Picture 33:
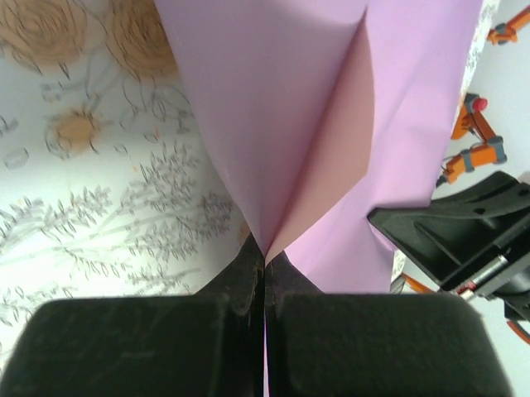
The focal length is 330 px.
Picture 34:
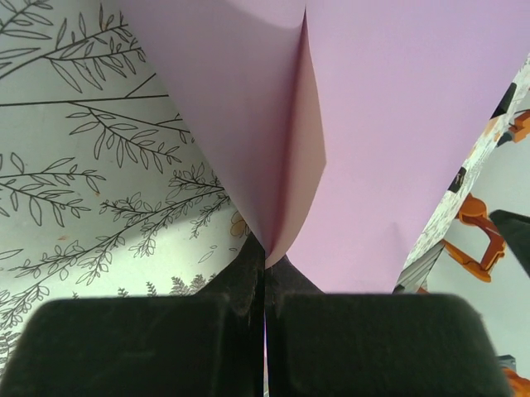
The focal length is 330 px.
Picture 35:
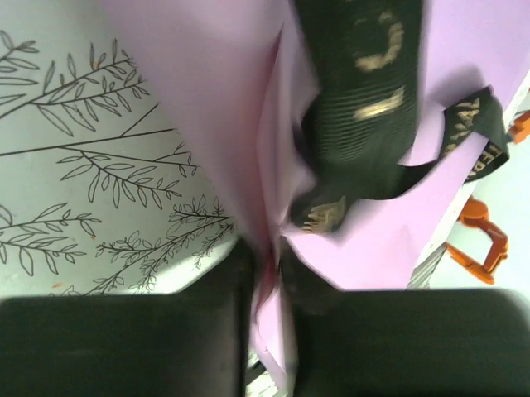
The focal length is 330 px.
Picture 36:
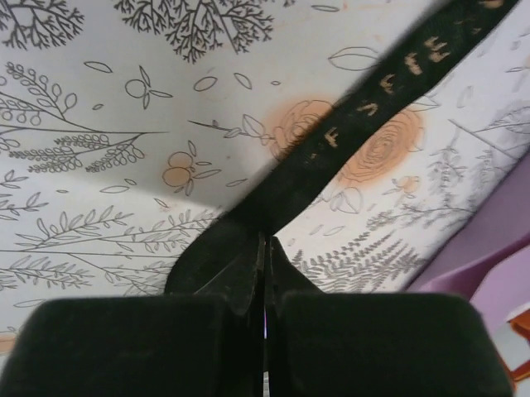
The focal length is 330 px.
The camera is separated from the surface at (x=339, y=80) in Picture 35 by 0.085 metres.
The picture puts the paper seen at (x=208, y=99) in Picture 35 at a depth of 0.104 metres.
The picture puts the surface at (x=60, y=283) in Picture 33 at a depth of 0.150 metres.
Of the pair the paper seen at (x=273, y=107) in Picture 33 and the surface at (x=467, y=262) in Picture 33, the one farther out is the surface at (x=467, y=262) in Picture 33.
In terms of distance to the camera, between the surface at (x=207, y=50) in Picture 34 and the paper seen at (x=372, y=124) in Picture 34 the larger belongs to the paper seen at (x=372, y=124) in Picture 34.
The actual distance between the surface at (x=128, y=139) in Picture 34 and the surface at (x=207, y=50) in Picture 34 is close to 0.038 metres.
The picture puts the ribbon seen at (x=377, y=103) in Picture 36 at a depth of 0.126 metres.
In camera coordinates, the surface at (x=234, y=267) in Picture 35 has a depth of 0.105 metres.
